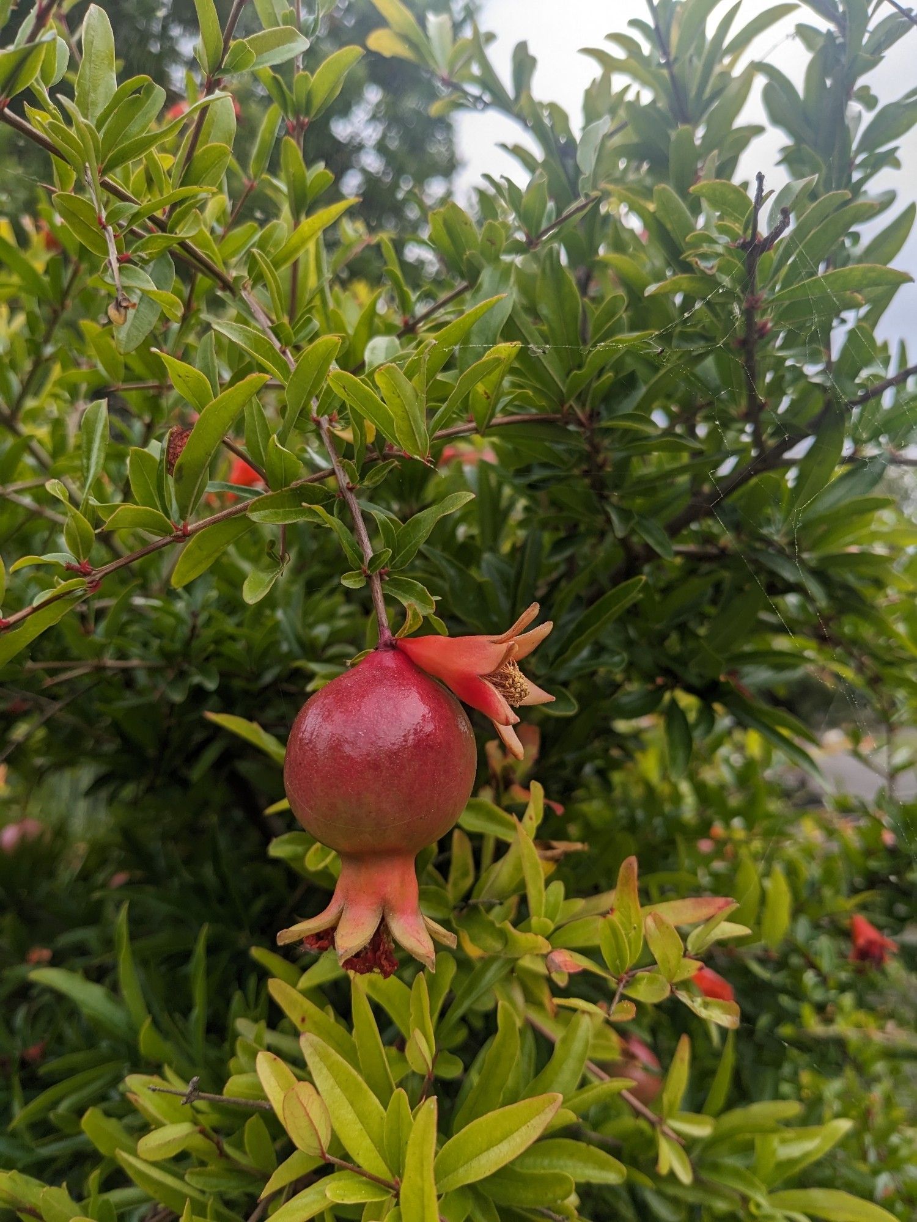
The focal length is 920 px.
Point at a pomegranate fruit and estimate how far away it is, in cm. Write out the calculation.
Pixel: (378, 800)
Edges: (365, 969), (387, 644)
Apparent span = √((387 - 365)² + (969 - 644)²) = 326 px
Actual span ≈ 8.4 cm
Depth = focal length × actual span / apparent span = 920 × 8.4 / 326 = 23.7 cm
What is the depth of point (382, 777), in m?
0.230
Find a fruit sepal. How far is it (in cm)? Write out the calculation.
Pixel: (373, 909)
Edges: (277, 933), (452, 933)
Apparent span = 452 - 277 = 175 px
Actual span ≈ 4.7 cm
Depth = focal length × actual span / apparent span = 920 × 4.7 / 175 = 24.7 cm
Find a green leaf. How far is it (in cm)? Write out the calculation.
Pixel: (209, 440)
Edges: (178, 511), (249, 374)
Apparent span = √((249 - 178)² + (511 - 374)²) = 154 px
Actual span ≈ 4.3 cm
Depth = focal length × actual span / apparent span = 920 × 4.3 / 154 = 25.7 cm
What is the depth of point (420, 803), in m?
0.235
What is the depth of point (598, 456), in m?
0.360
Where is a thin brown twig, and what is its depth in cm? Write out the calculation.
Pixel: (340, 476)
Edges: (249, 288), (389, 640)
Apparent span = √((389 - 249)² + (640 - 288)²) = 379 px
Actual span ≈ 10.4 cm
Depth = focal length × actual span / apparent span = 920 × 10.4 / 379 = 25.2 cm
